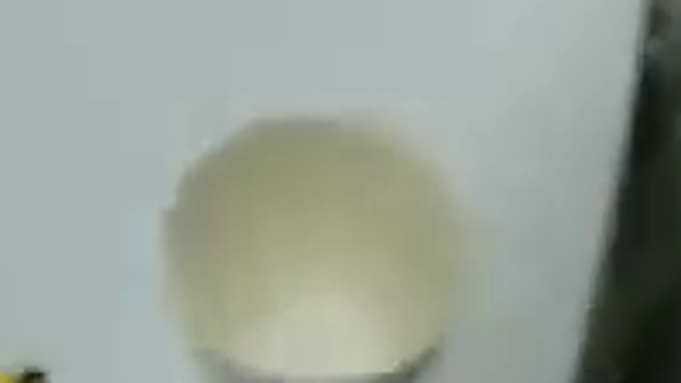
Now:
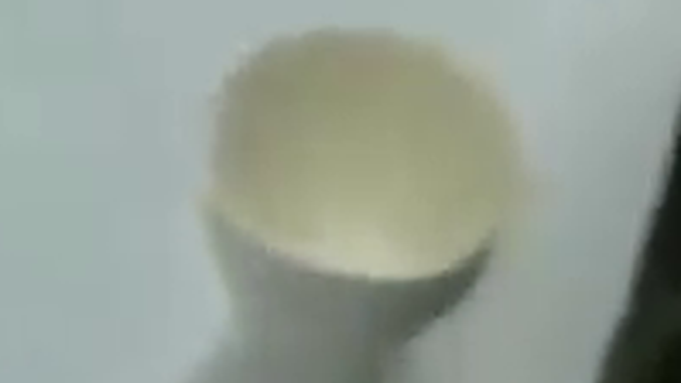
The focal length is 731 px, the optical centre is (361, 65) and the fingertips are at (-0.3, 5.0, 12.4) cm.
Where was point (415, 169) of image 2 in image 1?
[368, 254]
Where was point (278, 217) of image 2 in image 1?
[237, 305]
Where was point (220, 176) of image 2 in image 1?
[177, 274]
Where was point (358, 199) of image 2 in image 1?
[315, 280]
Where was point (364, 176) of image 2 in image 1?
[319, 261]
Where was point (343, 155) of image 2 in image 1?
[298, 244]
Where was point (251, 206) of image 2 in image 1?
[210, 306]
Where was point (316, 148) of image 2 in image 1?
[269, 230]
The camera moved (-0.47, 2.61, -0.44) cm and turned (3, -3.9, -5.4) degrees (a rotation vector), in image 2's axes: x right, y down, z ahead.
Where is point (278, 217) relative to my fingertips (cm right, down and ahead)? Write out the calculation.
Same point in image 1: (237, 305)
Lens distortion: too large to triangulate
Estimated depth ≈ 16.7 cm
Right of the camera = (x − centre x) × depth ÷ focal length = (278 − 361) × 16.7 ÷ 731 = -1.9 cm
Down from the camera = (y − centre y) × depth ÷ focal length = (217 − 65) × 16.7 ÷ 731 = 3.5 cm
From the fingertips = (right, down, depth) − fingertips = (-1.9, 3.5, 16.7) − (-0.3, 5.0, 12.4) = (-1.6, -1.5, 4.3) cm
Would closing now pinch that exact spot? no
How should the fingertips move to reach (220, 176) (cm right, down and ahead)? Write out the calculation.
Same point in image 1: (177, 274)
Lens distortion: large, but it has little effect on this depth
With the camera's turn undone = (177, 274) rotated by (-3, 3.9, 5.4) degrees = (206, 296)
Disparity in y = 296 − 176 = 120 px
Pixels from centre = 296 − 65 = 231 px
Depth = (focal length × move down − pixels from centre × move ahead) ÷ disparity = (731 × 2.61 − 231 × (-0.44)) ÷ 120 = (1907.91 − (-101.64)) ÷ 120 = 2009.55 ÷ 120 = 16.7 cm
Right of the camera = (x − centre x) × depth ÷ focal length = (220 − 361) × 16.7 ÷ 731 = -3.2 cm
Down from the camera = (y − centre y) × depth ÷ focal length = (176 − 65) × 16.7 ÷ 731 = 2.5 cm
From the fingertips = (right, down, depth) − fingertips = (-3.2, 2.5, 16.7) − (-0.3, 5.0, 12.4) = (-2.9, -2.5, 4.3) cm
Would closing now pinch that exact spot? no
